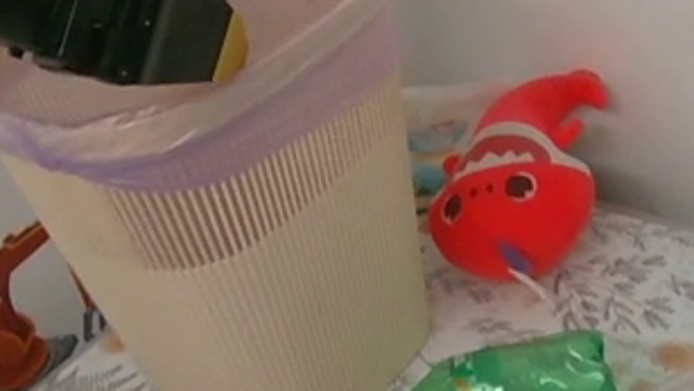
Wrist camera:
The real width of the fish plush is roughly twelve centimetres.
Comparing the yellow-capped green bottle at [550, 380] and the fish plush, the more distant object is the fish plush.
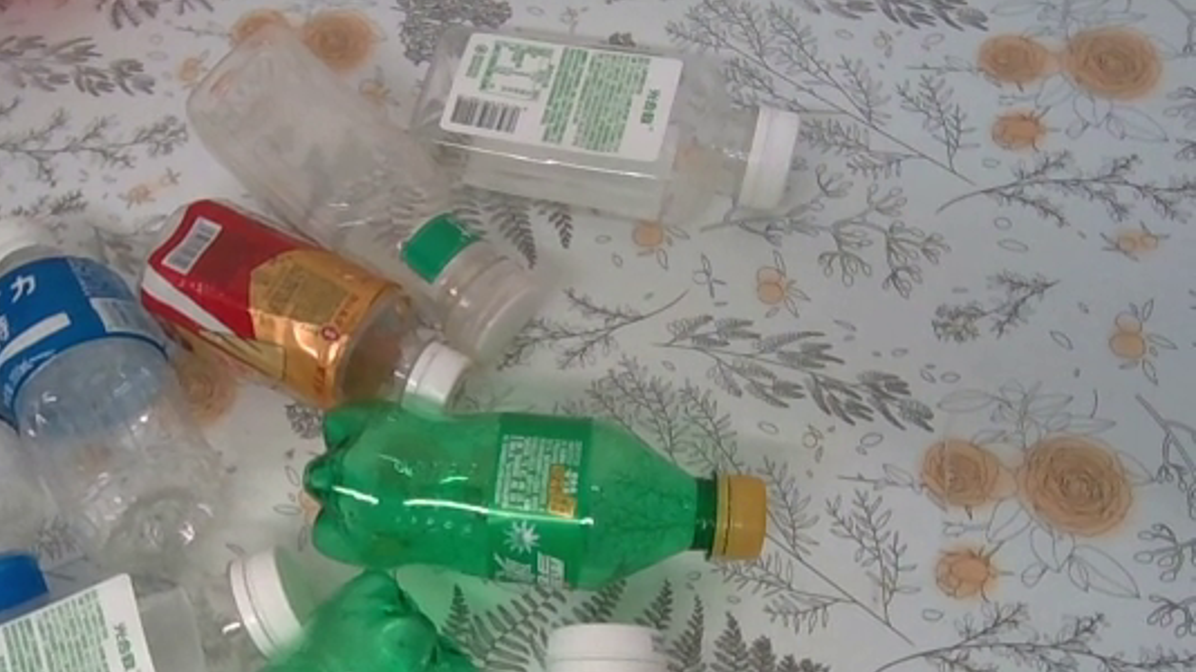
The real width of the squashed green bottle at [511, 498] is roughly six centimetres.
Comparing the green-and-white label at [601, 101] and the squashed green bottle at [511, 498], the more distant object is the green-and-white label.
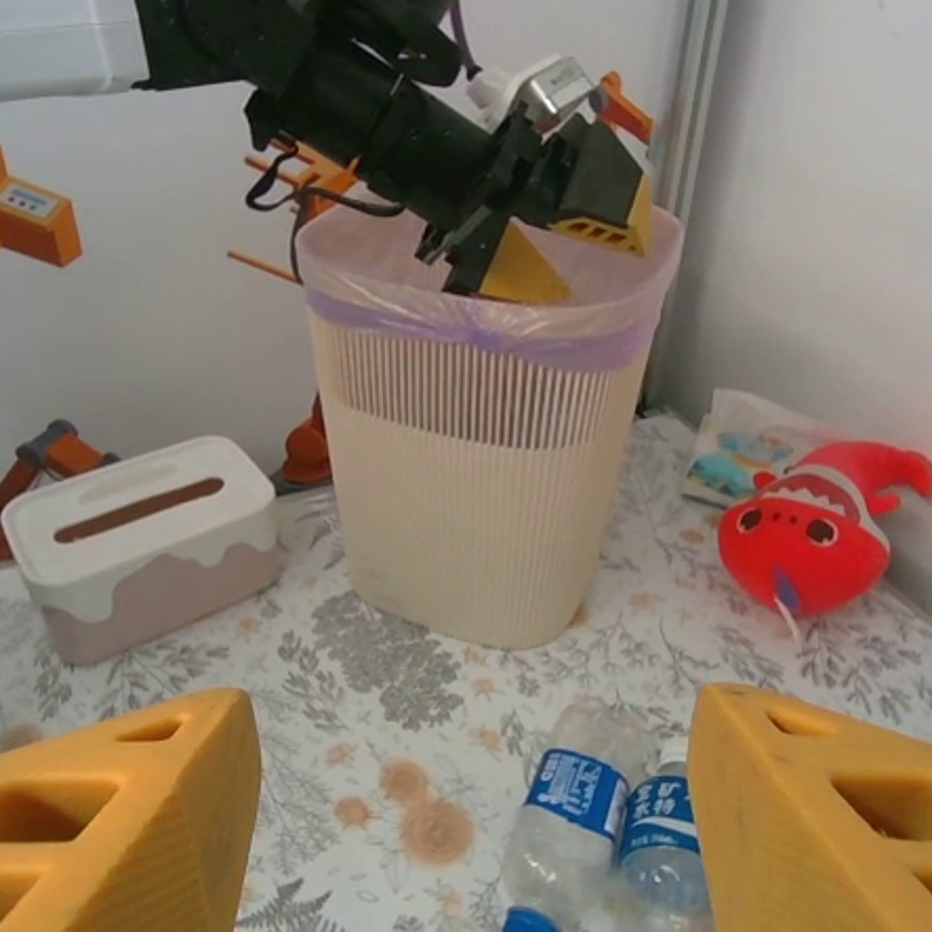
The real width of the tissue box at [146, 543] is roughly nineteen centimetres.
Comparing the tall translucent pale-pink bin and the tissue box at [146, 543], the more distant object is the tissue box.
